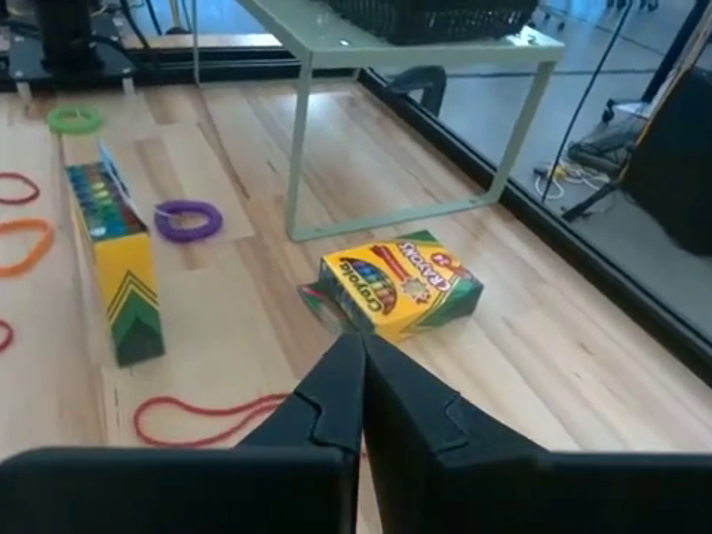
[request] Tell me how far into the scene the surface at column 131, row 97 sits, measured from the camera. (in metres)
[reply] I'd estimate 0.535 metres.
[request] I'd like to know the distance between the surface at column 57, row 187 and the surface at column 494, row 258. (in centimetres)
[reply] About 38.0 centimetres.
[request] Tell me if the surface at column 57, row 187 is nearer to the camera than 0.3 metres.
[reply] No
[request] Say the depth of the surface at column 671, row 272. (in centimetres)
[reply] 195.9 centimetres or so.
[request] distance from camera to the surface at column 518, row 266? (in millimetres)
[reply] Looks like 425 millimetres.
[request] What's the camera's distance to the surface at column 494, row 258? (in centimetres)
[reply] Maybe 42.8 centimetres.
